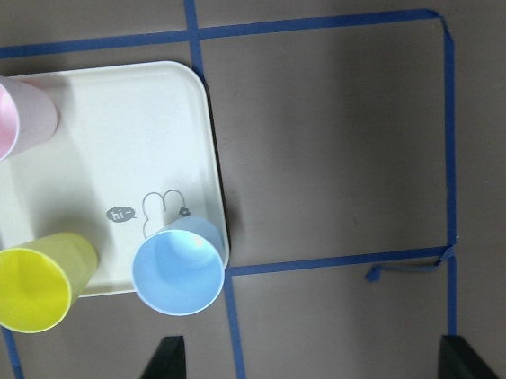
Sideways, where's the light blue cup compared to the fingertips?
left by 4.7 inches

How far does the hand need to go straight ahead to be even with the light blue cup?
10.0 inches

